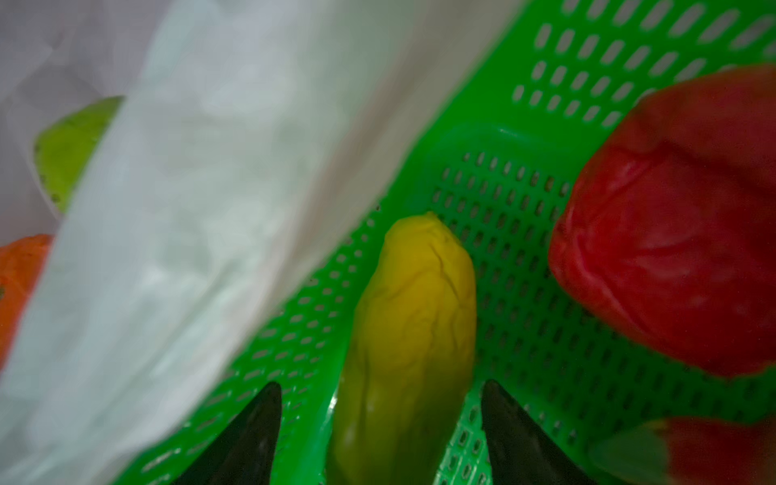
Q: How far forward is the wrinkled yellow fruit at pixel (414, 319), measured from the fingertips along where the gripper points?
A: 1.6 centimeters.
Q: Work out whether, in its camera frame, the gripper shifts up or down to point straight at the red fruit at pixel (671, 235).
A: Up.
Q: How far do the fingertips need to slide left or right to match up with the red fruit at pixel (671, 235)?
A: Right: 6.9 centimeters.
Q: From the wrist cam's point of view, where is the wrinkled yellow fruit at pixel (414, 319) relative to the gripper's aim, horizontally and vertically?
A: Right: 1.3 centimeters, up: 1.7 centimeters.
